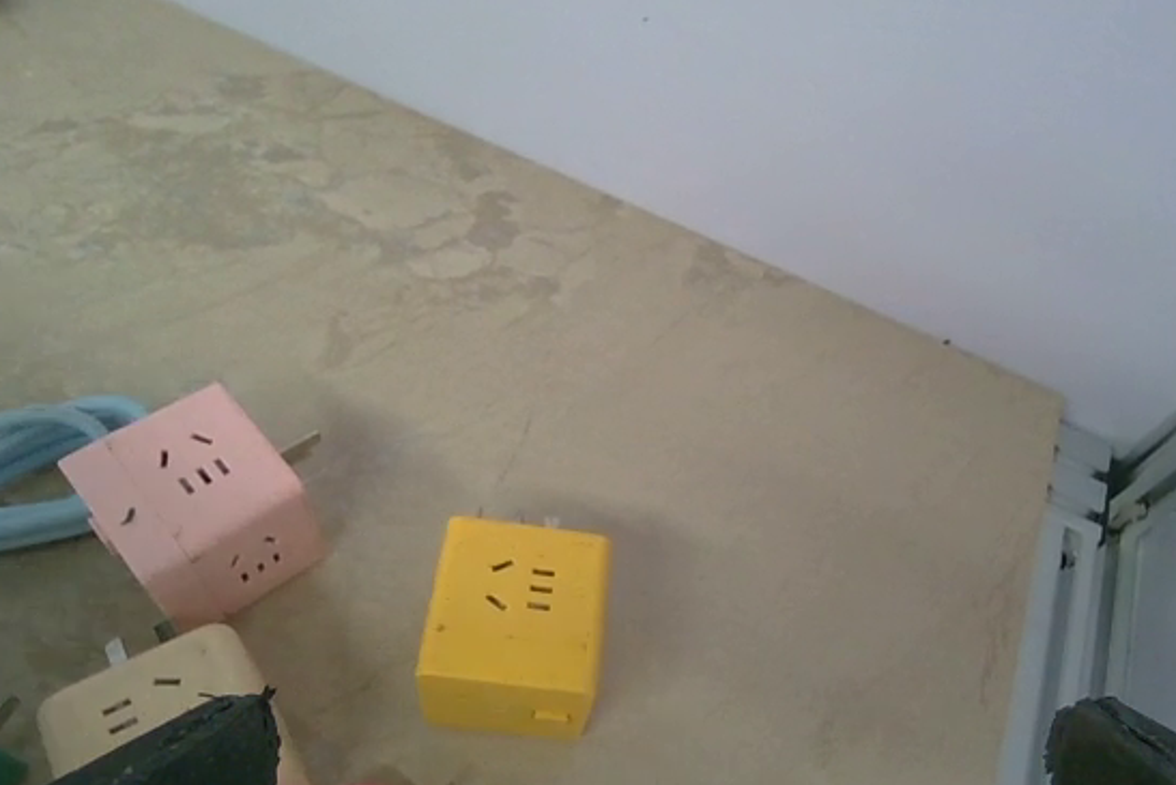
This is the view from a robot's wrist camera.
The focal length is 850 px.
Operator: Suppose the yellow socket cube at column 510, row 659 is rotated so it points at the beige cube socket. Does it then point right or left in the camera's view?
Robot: Left
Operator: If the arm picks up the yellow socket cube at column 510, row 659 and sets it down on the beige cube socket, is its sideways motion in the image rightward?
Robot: No
